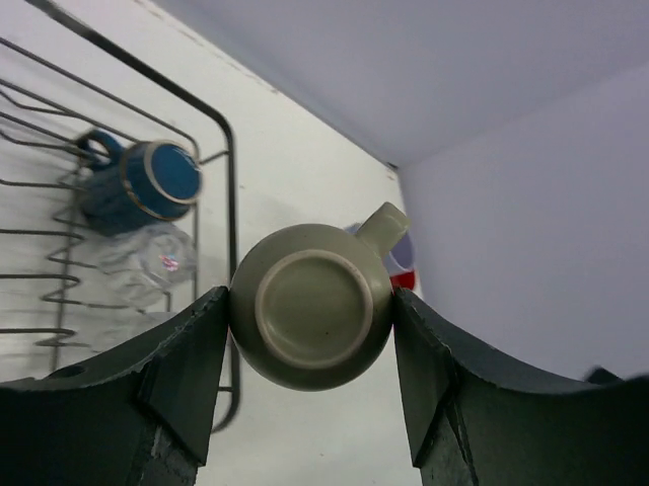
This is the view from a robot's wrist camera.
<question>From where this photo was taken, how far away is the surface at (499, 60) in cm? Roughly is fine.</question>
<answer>70 cm.</answer>
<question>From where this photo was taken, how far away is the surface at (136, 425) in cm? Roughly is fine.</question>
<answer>8 cm.</answer>
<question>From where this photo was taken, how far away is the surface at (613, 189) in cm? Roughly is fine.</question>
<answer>77 cm.</answer>
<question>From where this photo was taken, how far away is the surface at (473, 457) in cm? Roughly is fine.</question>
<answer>7 cm.</answer>
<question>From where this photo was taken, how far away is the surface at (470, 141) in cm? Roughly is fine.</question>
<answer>96 cm.</answer>
